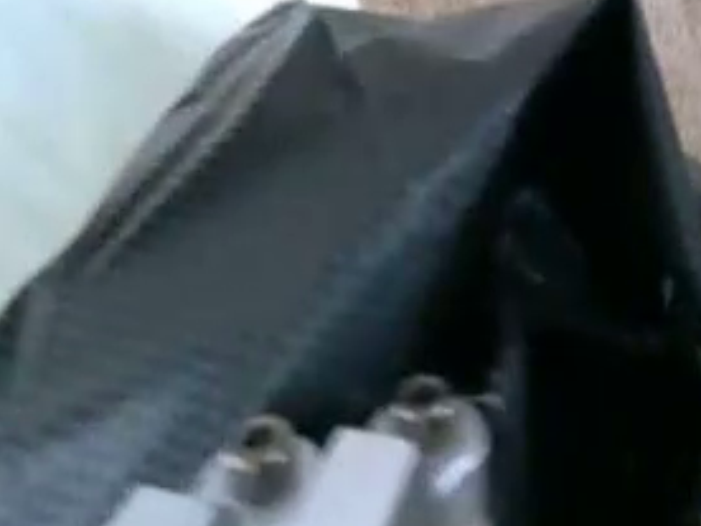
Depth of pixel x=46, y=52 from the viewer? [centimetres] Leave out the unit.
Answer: 31.9
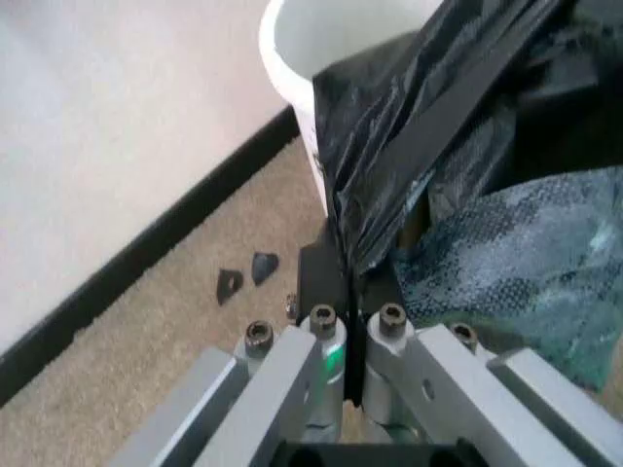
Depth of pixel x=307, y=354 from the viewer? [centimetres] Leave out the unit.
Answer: 7.5
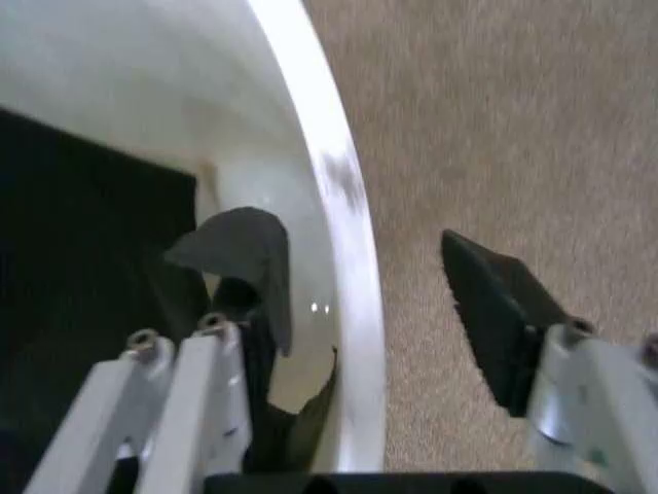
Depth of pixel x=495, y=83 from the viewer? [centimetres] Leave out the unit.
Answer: 32.6
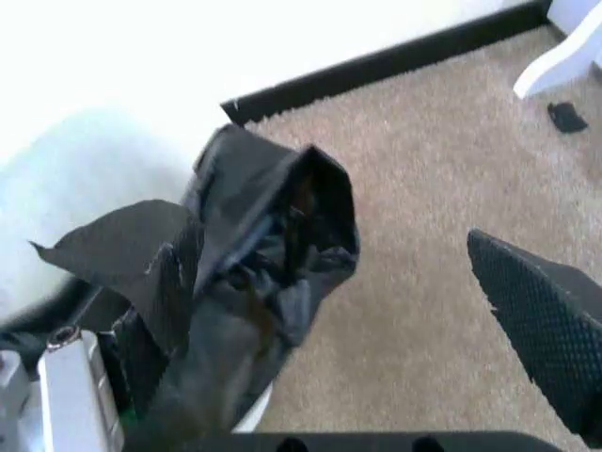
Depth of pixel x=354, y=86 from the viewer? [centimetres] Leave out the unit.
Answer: 64.5
